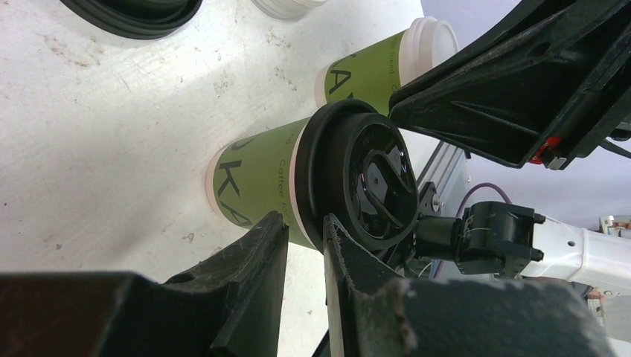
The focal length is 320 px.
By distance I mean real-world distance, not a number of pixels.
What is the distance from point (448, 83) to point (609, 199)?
63.3 centimetres

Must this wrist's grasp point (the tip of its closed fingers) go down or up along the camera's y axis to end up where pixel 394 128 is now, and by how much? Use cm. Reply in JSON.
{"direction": "up", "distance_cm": 4.7}

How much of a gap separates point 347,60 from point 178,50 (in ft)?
0.48

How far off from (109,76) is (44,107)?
3.6 centimetres

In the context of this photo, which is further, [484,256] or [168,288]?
[484,256]

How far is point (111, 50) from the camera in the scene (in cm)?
18.2

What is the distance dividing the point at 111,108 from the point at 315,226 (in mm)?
136

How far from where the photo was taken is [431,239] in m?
0.44

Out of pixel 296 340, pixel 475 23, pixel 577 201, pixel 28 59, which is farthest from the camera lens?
pixel 577 201

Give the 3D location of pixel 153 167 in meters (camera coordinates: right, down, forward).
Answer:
(-0.100, -0.009, 0.199)

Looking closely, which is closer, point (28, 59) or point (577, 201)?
point (28, 59)

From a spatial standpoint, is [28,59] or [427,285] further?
[28,59]

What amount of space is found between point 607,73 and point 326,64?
0.766 feet

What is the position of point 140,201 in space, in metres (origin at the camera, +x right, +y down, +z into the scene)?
(-0.105, 0.012, 0.193)

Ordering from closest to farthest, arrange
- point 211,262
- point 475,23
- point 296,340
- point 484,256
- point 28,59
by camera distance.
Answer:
point 211,262
point 28,59
point 296,340
point 484,256
point 475,23

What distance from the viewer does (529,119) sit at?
16.9 cm

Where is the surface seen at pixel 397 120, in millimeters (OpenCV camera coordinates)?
(50, -37, 193)

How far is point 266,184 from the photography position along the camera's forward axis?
0.548 feet

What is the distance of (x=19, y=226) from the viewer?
15.2 cm

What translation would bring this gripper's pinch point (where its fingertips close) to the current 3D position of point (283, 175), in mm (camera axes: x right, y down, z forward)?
(-10, -20, 6)

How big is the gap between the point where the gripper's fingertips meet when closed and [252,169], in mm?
48

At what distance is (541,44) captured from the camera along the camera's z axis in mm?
143

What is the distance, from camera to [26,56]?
0.506 feet

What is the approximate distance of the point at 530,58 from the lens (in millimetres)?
145

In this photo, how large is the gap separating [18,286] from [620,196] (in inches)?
31.28

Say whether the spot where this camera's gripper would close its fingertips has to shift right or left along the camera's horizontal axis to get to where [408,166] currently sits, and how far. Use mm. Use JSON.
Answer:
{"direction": "right", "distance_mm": 60}

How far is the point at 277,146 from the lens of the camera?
167 mm
